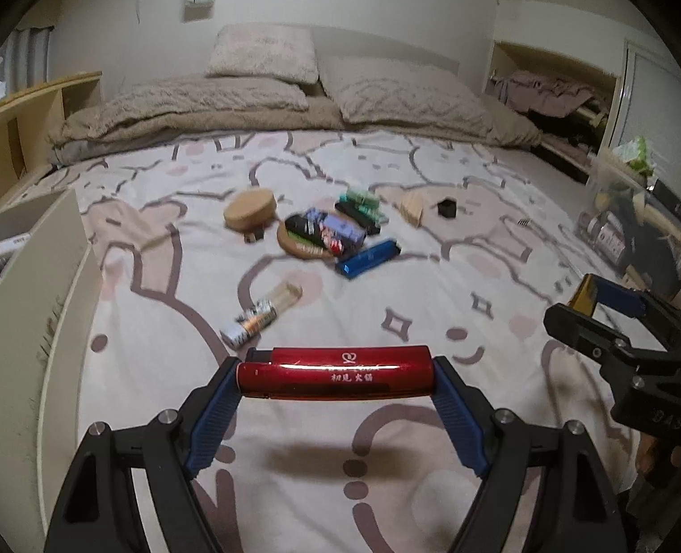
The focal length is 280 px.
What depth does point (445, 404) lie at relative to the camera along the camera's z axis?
0.291ft

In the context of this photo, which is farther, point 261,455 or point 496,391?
point 496,391

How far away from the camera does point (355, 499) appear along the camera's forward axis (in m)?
0.117

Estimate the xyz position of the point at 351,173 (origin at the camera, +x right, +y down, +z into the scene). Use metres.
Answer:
(0.021, -0.183, 0.465)

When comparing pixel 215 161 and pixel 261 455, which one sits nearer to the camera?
pixel 261 455

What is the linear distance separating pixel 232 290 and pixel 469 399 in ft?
0.692

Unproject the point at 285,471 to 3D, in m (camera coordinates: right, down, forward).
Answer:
(-0.031, 0.112, 0.126)

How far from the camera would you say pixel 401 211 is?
1.219 ft

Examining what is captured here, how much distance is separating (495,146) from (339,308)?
109.0cm

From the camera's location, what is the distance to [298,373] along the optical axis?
0.101 meters

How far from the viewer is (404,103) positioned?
76.8cm

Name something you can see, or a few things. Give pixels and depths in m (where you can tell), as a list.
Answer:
- green box (363, 201): 0.359 m
- white container (64, 259)
- wooden wedge (413, 207): 0.366 m
- purple box (343, 230): 0.291 m
- bed (493, 268): 0.303 m
- blue lighter (368, 259): 0.273 m

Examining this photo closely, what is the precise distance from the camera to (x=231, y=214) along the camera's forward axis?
30.2 cm

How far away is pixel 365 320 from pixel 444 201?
26.8 centimetres

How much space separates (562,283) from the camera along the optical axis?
0.298m

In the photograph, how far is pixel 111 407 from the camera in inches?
5.05

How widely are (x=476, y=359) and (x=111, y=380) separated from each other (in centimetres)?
29.4

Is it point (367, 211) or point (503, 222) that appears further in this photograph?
point (503, 222)
